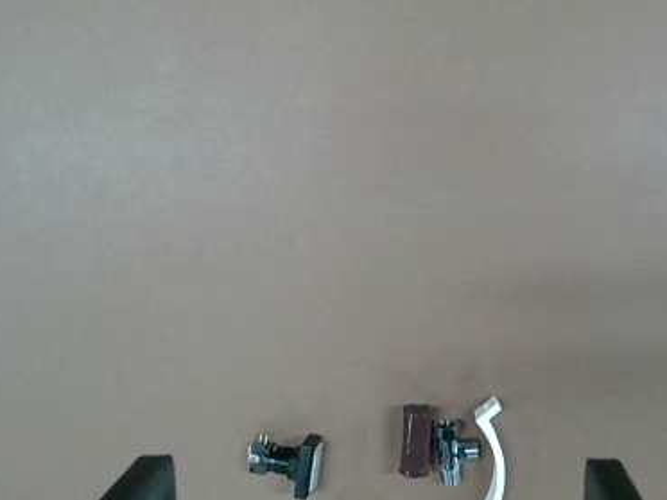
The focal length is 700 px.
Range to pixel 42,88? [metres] 0.641 m
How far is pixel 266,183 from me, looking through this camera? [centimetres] 63.7 cm
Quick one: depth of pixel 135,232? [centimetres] 64.6 cm
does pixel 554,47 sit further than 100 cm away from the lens no
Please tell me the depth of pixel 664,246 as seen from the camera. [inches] 24.5 in
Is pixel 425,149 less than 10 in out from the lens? no
